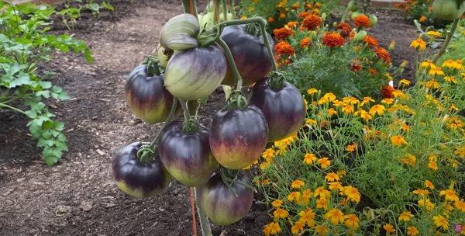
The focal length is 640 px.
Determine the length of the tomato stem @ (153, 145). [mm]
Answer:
86
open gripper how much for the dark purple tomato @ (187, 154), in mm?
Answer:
73
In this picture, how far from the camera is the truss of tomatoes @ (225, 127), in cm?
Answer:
65.8
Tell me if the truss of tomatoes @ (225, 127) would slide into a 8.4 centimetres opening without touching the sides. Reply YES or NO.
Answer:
NO
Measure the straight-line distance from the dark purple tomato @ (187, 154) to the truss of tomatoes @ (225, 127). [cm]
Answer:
5.8
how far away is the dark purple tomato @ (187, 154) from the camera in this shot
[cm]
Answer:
68.5
